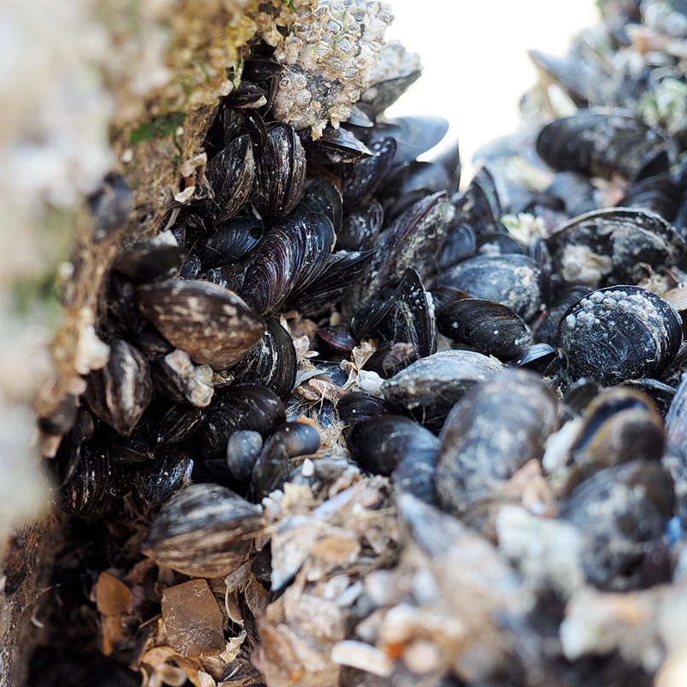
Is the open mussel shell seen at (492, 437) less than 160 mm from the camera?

no

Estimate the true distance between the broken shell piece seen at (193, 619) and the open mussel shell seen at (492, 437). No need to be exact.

11 cm

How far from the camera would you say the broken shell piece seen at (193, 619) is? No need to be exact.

26 cm

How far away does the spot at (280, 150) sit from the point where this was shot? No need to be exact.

26 cm

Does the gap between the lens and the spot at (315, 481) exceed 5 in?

yes

